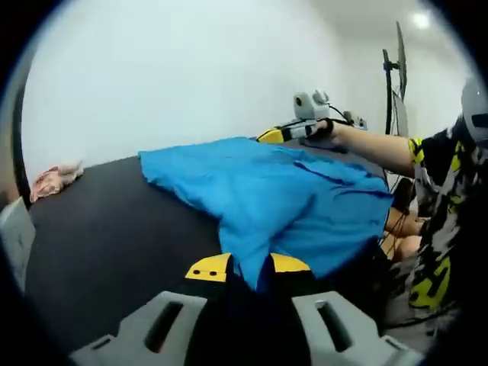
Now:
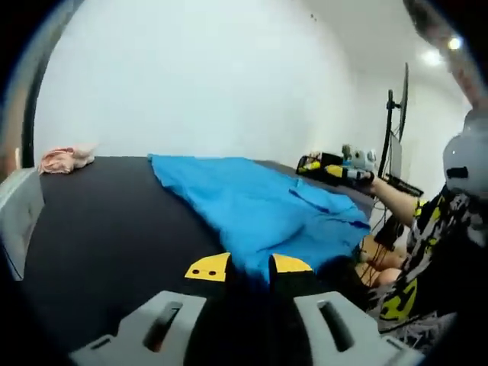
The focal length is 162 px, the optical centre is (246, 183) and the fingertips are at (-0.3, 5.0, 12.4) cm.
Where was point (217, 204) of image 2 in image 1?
[212, 190]
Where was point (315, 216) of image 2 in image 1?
[328, 191]
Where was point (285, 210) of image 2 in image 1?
[290, 187]
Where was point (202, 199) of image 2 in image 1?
[195, 188]
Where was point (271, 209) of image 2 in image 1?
[273, 187]
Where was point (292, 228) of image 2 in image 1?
[300, 204]
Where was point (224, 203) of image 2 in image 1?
[220, 188]
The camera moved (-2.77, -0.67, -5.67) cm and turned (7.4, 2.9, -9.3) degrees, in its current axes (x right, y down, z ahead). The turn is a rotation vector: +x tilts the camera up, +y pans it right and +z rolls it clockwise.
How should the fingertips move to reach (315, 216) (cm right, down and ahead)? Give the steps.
Match in image 1: (328, 191)
Lens distortion: small
Without the rotation = (328, 191) rotated by (-7.4, -2.9, 9.3) degrees = (315, 224)
Parallax in y = 224 - 216 = 8 px, too small to triangulate
Depth by eye ≈ 29.3 cm
Right of the camera ≈ 13.5 cm
Down from the camera ≈ 6.5 cm
Offset = (right, down, depth) - fingertips = (13.5, 6.5, 29.3) - (-0.3, 5.0, 12.4) = (13.8, 1.5, 16.9) cm
Would the fingertips close on that exact spot? no
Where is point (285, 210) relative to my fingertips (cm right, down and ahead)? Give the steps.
Match in image 1: (290, 187)
Lens distortion: small
Without the rotation = (290, 187) rotated by (-7.4, -2.9, 9.3) degrees = (279, 214)
Parallax in x = 279 - 285 = -6 px, too small to triangulate
Depth by eye ≈ 28.3 cm
Right of the camera ≈ 7.0 cm
Down from the camera ≈ 4.8 cm
Offset = (right, down, depth) - fingertips = (7.0, 4.8, 28.3) - (-0.3, 5.0, 12.4) = (7.3, -0.2, 15.9) cm
Would the fingertips close on that exact spot? no
